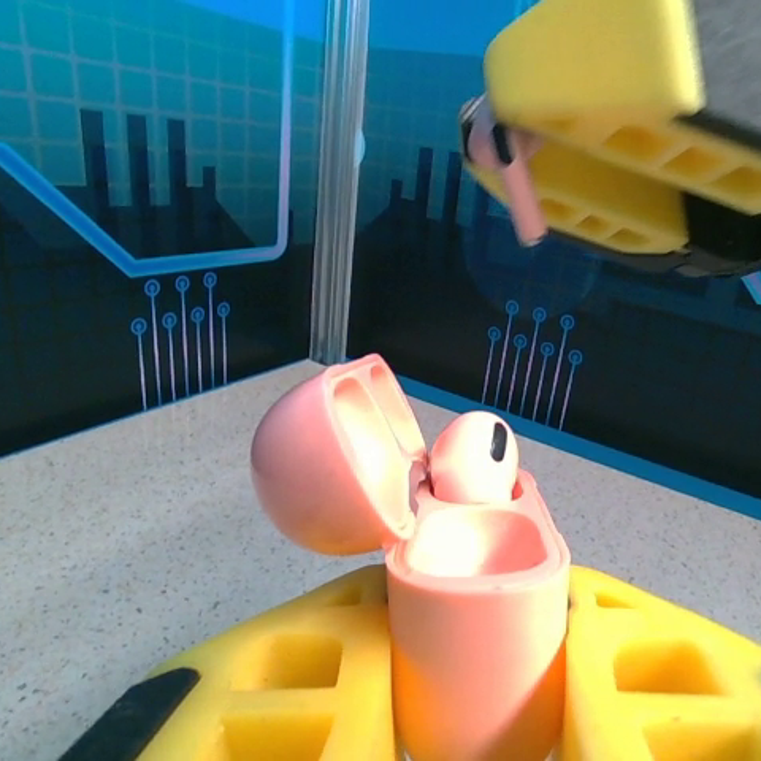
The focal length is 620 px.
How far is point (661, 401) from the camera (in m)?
0.699
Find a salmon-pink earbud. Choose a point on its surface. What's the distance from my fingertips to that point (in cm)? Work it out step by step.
Where the fingertips would meet: pixel (479, 606), depth ≈ 9.3 cm
Salmon-pink earbud: pixel (476, 455), depth ≈ 8.4 cm
Ahead = object depth - fingertip depth = 8.4 - 9.3 = -0.9 cm
Right of the fingertips ≈ -0.1 cm
Down from the fingertips ≈ -2.4 cm
Total distance = √(ahead² + right² + down²) = √((-0.9)² + (-0.1)² + (-2.4)²) = 2.6 cm
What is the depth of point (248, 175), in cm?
71.6
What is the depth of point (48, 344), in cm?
57.4
